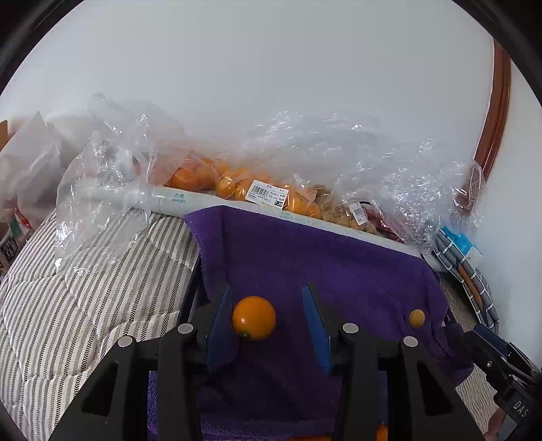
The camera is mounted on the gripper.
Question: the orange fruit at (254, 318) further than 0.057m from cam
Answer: Yep.

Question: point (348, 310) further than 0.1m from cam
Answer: Yep.

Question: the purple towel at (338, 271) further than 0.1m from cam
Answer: Yep.

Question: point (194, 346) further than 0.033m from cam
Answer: Yep.

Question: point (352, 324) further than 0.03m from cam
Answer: Yep.

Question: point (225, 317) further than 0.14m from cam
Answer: Nope.

